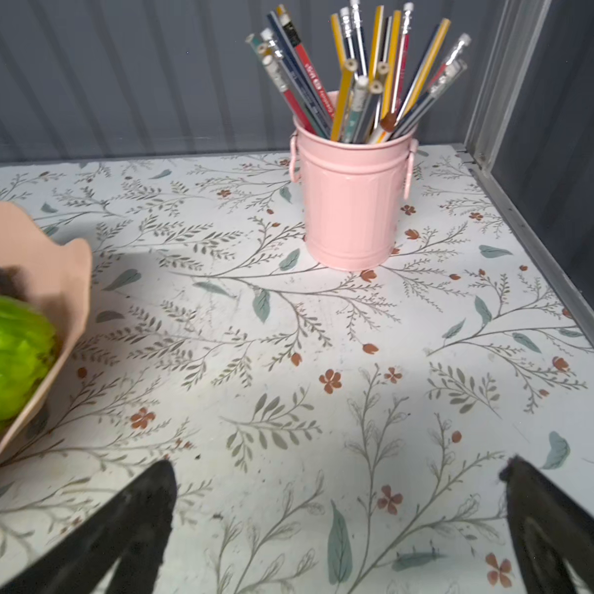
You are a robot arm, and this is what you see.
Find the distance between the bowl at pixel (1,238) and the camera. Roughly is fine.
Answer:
0.25m
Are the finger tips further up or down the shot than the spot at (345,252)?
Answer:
down
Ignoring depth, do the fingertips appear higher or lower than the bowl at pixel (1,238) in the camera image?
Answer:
lower
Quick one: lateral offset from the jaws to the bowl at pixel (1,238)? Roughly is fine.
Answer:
left: 0.26m
